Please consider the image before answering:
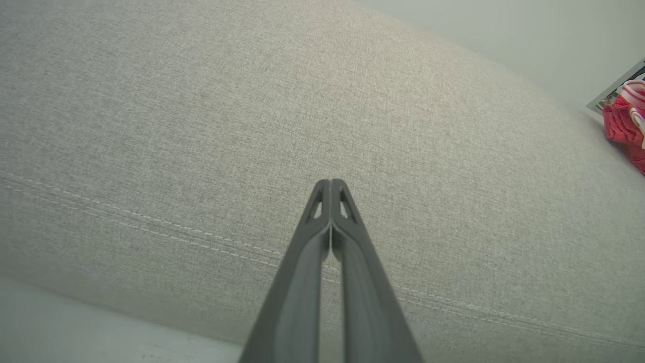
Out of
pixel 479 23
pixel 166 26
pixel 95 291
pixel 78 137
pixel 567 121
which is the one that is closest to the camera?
pixel 78 137

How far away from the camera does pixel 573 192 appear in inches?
9.05

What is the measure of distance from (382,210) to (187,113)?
15.3 centimetres

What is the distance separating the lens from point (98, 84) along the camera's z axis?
0.537 ft

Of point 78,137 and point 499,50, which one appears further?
point 499,50

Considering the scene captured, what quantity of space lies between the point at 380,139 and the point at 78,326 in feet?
1.519

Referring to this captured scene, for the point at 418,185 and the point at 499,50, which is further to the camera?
the point at 499,50

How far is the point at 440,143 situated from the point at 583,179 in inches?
7.07

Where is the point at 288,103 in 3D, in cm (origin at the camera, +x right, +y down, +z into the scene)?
(-2.5, -5.6, 19.2)

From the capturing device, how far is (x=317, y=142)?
183mm

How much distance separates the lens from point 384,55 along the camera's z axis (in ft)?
0.871

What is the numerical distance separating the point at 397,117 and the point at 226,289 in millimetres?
189

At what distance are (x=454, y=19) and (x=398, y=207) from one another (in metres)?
0.700

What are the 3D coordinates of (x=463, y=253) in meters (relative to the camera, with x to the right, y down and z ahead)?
(0.104, 0.058, 0.178)

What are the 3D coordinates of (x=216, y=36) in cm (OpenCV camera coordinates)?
(-9.2, -12.2, 21.3)

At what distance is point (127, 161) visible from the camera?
0.500 feet

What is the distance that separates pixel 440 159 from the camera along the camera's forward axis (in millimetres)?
204

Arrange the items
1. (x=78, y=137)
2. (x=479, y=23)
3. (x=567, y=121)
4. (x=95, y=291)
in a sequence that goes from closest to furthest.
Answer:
(x=78, y=137) < (x=95, y=291) < (x=567, y=121) < (x=479, y=23)

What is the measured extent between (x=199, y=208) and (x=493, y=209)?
220mm

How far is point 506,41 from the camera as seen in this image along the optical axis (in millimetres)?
646

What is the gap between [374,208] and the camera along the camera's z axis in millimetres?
174

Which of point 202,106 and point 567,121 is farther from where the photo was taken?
point 567,121

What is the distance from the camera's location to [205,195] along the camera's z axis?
0.157 m
